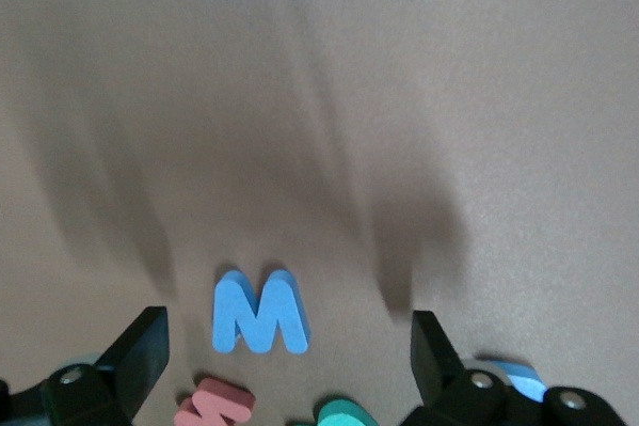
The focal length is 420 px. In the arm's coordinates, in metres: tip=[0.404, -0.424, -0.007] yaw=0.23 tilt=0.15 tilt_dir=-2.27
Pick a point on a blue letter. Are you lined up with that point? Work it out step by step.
Blue letter: at (239, 314)
Where the gripper would land: (291, 330)
Gap right in the picture ≈ -0.020 m
Gap up in the picture ≈ 0.009 m
Picture right, in the arm's axes = (cos(yaw), sin(yaw)) = (cos(0.23), sin(0.23)) = (0.974, 0.228)
Picture up, in the arm's axes = (-sin(yaw), cos(yaw)) = (-0.228, 0.974)
Move = gap right · picture right + gap up · picture up = -0.020 · (0.974, 0.228) + 0.009 · (-0.228, 0.974) = (-0.022, 0.004) m
New position = tip + move = (0.404, -0.424) + (-0.022, 0.004) = (0.382, -0.420) m
Length of the move = √((-0.022)² + 0.004²) = 0.022 m
Lined up (within 0.02 m)? 0.022 ≥ 0.02, so no
